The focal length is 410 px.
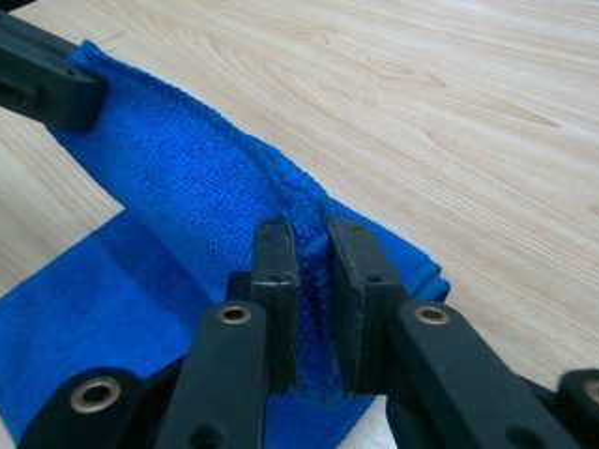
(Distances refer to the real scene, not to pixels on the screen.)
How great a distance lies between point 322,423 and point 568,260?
13.3 centimetres

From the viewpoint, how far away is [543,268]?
0.622ft

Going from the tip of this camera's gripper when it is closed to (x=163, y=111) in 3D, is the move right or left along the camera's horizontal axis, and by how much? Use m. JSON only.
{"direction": "left", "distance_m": 0.040}

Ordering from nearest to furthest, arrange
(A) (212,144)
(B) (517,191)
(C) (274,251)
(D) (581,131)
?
(C) (274,251) → (A) (212,144) → (B) (517,191) → (D) (581,131)

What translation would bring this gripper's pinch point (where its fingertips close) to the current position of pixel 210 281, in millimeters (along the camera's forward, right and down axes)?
(-3, -26, 9)

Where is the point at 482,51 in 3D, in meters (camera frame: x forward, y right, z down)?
(0.303, 0.132, -0.126)

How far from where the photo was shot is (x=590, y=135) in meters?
0.242

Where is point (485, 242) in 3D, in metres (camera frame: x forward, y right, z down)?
(0.200, 0.088, 0.009)

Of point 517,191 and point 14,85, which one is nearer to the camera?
point 14,85

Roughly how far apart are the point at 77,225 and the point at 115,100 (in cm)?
11.6

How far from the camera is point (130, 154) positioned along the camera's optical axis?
11.8 cm

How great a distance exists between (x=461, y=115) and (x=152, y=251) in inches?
7.91

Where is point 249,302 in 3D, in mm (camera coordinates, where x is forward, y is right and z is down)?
(74, -9, 14)

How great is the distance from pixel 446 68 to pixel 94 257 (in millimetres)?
260

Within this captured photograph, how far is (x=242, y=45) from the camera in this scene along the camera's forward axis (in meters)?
0.328

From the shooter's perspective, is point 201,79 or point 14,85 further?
point 201,79

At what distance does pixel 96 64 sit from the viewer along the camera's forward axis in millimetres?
133

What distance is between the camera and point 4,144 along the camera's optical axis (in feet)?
0.867

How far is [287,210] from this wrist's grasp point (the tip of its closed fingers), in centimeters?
1.9

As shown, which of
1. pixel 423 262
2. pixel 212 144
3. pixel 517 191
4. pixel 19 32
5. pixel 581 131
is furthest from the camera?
pixel 581 131

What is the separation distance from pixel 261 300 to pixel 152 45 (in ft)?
1.094

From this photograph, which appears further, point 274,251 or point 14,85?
point 14,85

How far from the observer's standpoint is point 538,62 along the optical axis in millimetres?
290

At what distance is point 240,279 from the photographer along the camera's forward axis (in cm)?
8.5

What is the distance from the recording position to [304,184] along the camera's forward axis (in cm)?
9.8

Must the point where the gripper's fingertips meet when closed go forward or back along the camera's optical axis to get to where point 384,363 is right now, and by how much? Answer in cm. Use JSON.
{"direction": "back", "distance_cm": 3.8}

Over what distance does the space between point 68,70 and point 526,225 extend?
20.8 centimetres
